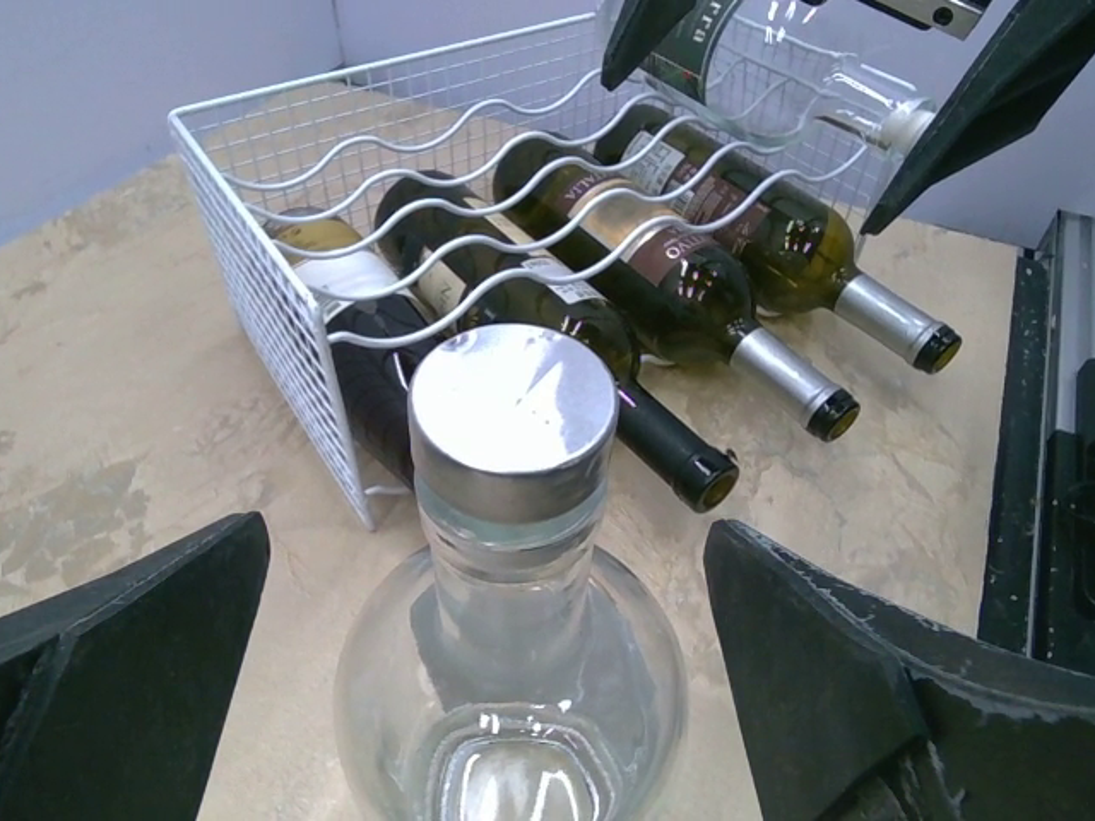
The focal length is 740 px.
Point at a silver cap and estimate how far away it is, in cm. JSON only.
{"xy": [514, 392], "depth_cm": 11.6}
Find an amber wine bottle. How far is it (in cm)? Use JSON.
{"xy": [791, 238], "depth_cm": 45.9}
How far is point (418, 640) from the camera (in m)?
0.169
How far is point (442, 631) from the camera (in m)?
0.156
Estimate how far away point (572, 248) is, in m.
0.434
